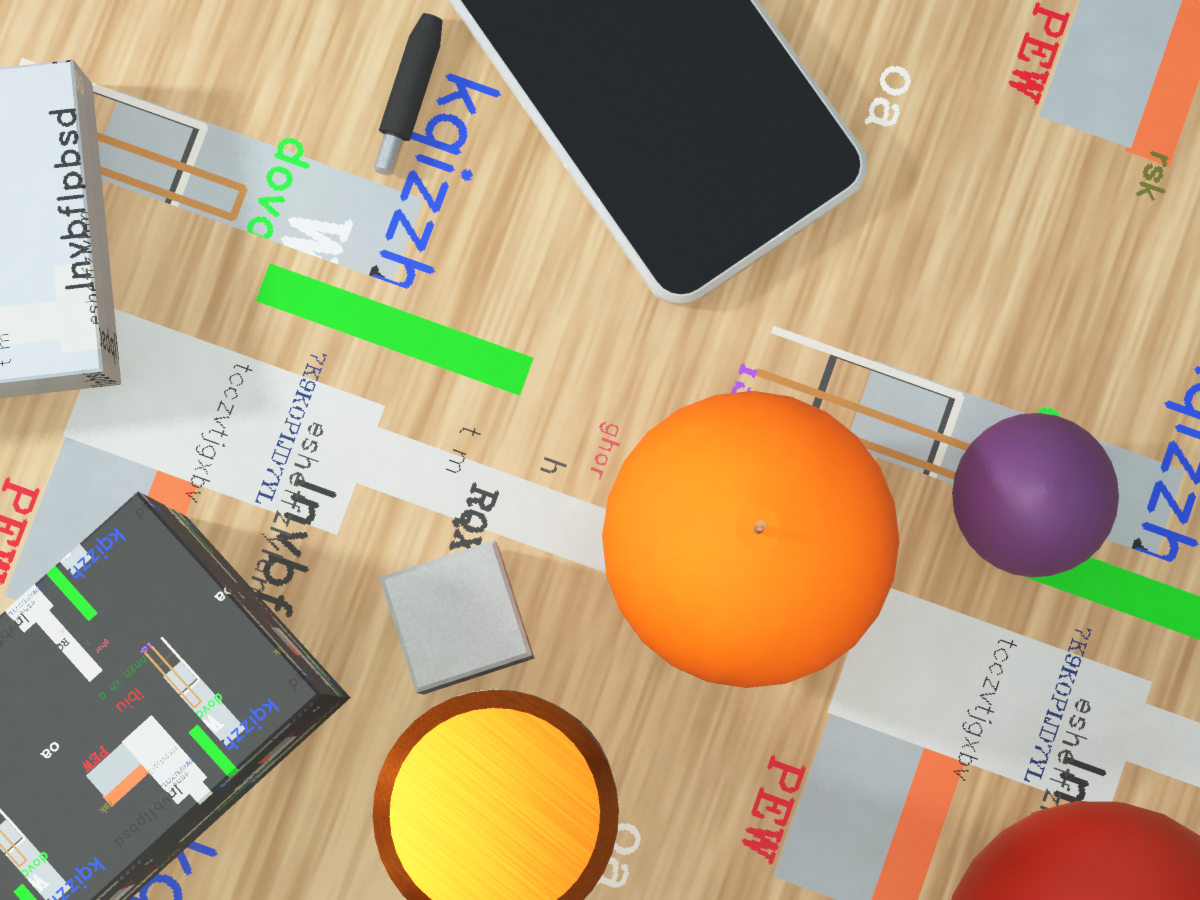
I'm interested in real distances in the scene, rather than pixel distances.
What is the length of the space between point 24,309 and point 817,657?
224mm

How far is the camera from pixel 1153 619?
0.688 m

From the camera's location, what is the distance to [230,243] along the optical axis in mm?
699

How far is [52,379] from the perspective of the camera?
0.672m

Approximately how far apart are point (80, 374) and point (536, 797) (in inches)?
7.66

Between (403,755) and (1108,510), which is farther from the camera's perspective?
(1108,510)

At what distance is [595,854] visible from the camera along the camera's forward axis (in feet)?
1.802

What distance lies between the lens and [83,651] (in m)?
0.612

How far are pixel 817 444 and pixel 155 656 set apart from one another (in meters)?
0.168

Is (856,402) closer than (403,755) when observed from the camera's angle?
No

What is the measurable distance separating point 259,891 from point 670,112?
9.27 inches

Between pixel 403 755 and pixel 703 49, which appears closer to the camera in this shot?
pixel 403 755

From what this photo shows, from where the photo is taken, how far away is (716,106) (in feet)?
2.279

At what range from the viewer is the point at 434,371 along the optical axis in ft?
2.280

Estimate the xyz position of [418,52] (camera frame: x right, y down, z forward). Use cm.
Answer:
(-4.9, -10.8, 69.5)

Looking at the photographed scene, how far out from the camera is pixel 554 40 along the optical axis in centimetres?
69.7

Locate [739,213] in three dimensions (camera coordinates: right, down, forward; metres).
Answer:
(0.038, -0.064, 0.691)
